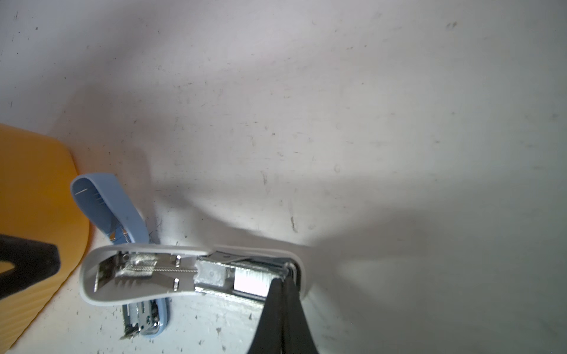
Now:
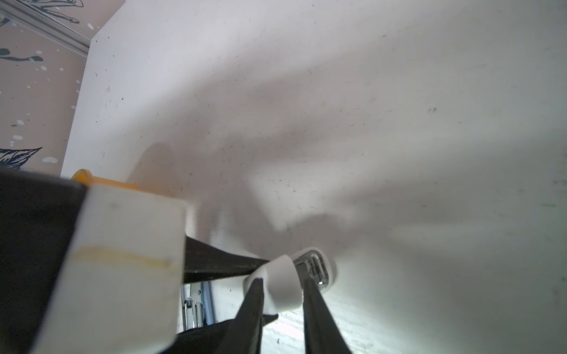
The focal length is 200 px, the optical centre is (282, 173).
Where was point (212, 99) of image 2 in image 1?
[164, 24]
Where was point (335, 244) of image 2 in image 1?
[325, 195]
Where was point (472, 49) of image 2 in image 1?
out of view
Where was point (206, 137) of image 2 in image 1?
[156, 73]
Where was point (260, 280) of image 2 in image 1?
moved
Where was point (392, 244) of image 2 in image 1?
[396, 190]
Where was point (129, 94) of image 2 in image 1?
[46, 21]
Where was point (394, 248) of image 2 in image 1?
[399, 195]
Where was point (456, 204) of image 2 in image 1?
[477, 137]
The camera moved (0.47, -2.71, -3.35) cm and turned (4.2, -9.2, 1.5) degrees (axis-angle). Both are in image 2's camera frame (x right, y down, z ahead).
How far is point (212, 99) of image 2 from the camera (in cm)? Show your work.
In image 1: (164, 24)
Lens distortion: small, but non-square pixels can throw off triangulation
Depth by eye ≈ 23.4 cm
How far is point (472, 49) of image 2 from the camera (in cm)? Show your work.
In image 1: out of view, so can't triangulate
Depth by eye ≈ 11.4 cm
